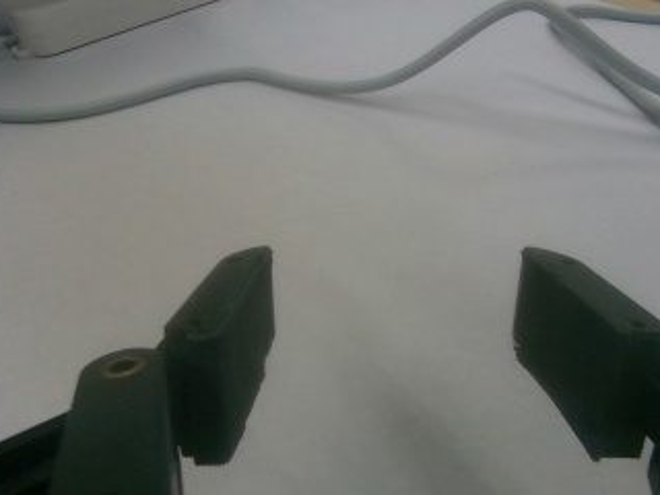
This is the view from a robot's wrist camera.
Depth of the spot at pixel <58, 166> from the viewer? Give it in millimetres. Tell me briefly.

Around 235 mm.

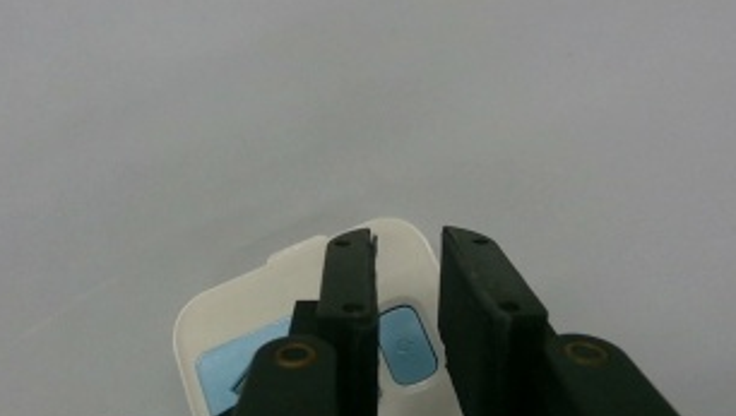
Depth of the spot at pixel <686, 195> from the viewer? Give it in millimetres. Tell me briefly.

Around 155 mm.

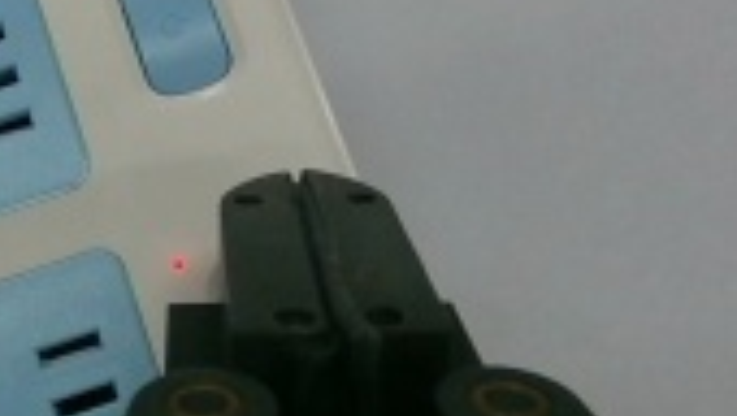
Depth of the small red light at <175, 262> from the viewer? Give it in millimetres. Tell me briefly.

Around 114 mm.

